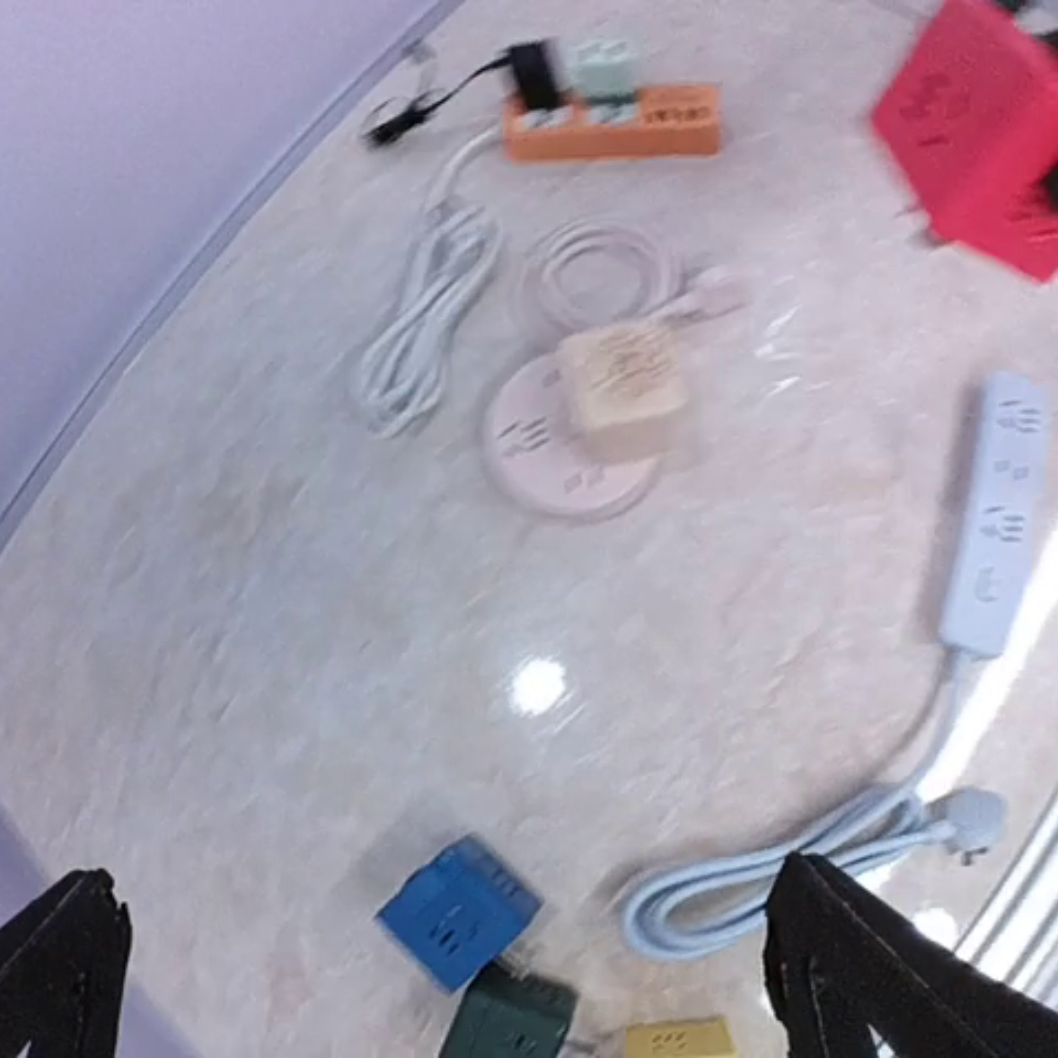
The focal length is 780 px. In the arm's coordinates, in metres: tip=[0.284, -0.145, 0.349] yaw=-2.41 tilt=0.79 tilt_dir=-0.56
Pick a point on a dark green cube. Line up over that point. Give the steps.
Dark green cube: at (508, 1015)
Going straight down, the gripper lands at: (608, 791)
Error right in the image ≈ -0.048 m
Error up in the image ≈ -0.113 m
Image right, in the arm's axes = (cos(yaw), sin(yaw)) = (cos(-2.41), sin(-2.41)) = (-0.744, -0.668)
Image up, in the arm's axes = (-sin(yaw), cos(yaw)) = (0.668, -0.744)
Move = error right × image right + error up × image up = -0.048 × (-0.744, -0.668) + (-0.113) × (0.668, -0.744) = (-0.040, 0.116) m
Goal = tip + move = (0.284, -0.145) + (-0.040, 0.116) = (0.244, -0.029) m
Distance to move = √((-0.040)² + 0.116²) = 0.123 m
Lined up to begin with (within 0.02 m)? 0.123 ≥ 0.02, so no
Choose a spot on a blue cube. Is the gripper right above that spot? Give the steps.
Blue cube: at (463, 909)
Going straight down, the gripper lands at: (608, 791)
Error right in the image ≈ -0.069 m
Error up in the image ≈ -0.055 m
Image right, in the arm's axes = (cos(yaw), sin(yaw)) = (cos(-2.41), sin(-2.41)) = (-0.744, -0.668)
Image up, in the arm's axes = (-sin(yaw), cos(yaw)) = (0.668, -0.744)
Move = error right × image right + error up × image up = -0.069 × (-0.744, -0.668) + (-0.055) × (0.668, -0.744) = (0.015, 0.087) m
Goal = tip + move = (0.284, -0.145) + (0.015, 0.087) = (0.299, -0.058) m
Distance to move = √(0.015² + 0.087²) = 0.088 m
Lined up (within 0.02 m)? 0.088 ≥ 0.02, so no
